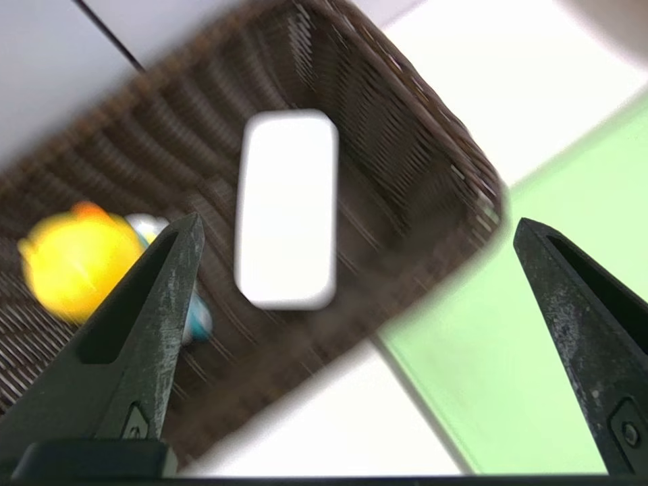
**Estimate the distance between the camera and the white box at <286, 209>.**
~0.280 m

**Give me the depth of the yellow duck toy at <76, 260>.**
~0.203 m

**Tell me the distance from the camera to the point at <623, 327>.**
~0.085 m

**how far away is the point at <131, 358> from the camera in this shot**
~0.074 m

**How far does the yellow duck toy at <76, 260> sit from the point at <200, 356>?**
~0.128 m

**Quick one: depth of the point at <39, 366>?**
~0.271 m

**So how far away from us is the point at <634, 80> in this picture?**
~0.313 m

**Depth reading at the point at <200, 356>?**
~0.306 m

